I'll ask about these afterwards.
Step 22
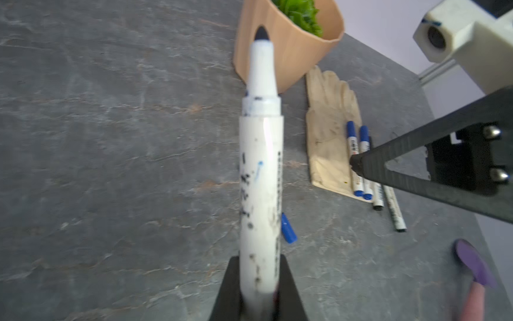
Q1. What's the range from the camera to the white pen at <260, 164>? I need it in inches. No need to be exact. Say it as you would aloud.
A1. Two inches.

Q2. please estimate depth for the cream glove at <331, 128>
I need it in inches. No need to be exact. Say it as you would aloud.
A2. Fourteen inches.

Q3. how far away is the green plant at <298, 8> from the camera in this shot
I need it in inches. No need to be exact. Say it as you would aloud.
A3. Nine inches.

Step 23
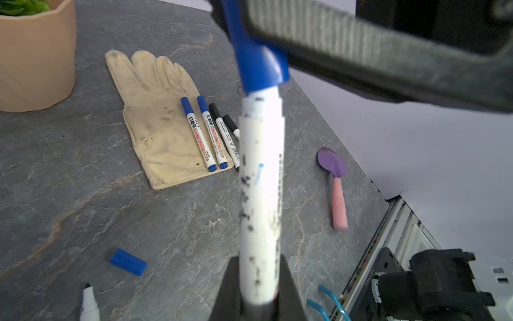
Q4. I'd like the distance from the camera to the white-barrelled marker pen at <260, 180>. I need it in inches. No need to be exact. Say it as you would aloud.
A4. Two inches.

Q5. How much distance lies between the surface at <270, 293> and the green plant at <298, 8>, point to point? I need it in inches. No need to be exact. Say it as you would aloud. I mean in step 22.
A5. Ten inches.

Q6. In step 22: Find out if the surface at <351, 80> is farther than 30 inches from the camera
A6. No.

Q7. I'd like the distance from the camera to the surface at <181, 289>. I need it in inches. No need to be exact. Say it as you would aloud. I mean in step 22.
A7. Eight inches.

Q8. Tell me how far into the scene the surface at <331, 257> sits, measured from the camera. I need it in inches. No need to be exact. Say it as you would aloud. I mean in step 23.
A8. Fourteen inches.

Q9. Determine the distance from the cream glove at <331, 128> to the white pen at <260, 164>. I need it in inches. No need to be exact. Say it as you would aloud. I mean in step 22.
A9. Thirteen inches.

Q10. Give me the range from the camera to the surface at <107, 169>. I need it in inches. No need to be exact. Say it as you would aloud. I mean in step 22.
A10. Eight inches.

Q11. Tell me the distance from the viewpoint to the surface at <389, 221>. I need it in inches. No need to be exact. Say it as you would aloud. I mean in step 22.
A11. Fourteen inches.

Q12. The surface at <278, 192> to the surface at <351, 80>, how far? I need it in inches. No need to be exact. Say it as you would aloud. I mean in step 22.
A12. Twenty inches.

